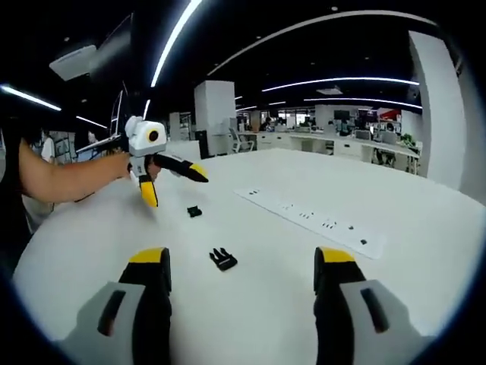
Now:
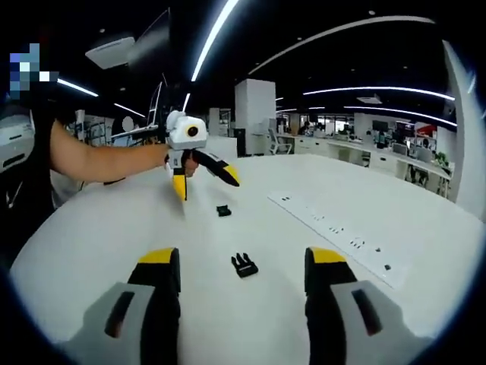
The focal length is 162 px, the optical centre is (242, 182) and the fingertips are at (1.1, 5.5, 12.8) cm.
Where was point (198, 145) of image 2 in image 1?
[159, 149]
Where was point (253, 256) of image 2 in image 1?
[230, 249]
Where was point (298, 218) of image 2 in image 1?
[267, 209]
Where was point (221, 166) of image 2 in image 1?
[186, 166]
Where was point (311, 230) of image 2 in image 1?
[281, 217]
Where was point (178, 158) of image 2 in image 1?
[141, 165]
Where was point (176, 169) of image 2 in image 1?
[141, 177]
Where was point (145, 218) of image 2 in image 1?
[118, 229]
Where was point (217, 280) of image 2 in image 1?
[199, 275]
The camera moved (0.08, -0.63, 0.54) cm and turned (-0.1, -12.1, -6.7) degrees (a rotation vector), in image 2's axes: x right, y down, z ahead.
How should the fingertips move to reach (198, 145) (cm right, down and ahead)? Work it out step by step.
Same point in image 1: (159, 149)
Lens distortion: too large to triangulate
Depth ≈ 28.4 cm
Right of the camera ≈ -8.0 cm
Down from the camera ≈ -6.8 cm
From the fingertips = (right, down, depth) - fingertips = (-8.0, -6.8, 28.4) - (1.1, 5.5, 12.8) = (-9.1, -12.3, 15.6) cm
Between the fingers? no
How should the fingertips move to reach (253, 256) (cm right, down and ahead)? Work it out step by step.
Same point in image 1: (230, 249)
Lens distortion: small
Corrected for the turn = (230, 249) rotated by (0.1, 12.1, 6.7) degrees = (257, 249)
Shift in y = 249 - 256 = -7 px, too small to triangulate
Depth ≈ 17.2 cm
Right of the camera ≈ 1.3 cm
Down from the camera ≈ 8.5 cm
From the fingertips = (right, down, depth) - fingertips = (1.3, 8.5, 17.2) - (1.1, 5.5, 12.8) = (0.2, 3.0, 4.4) cm
Between the fingers? no
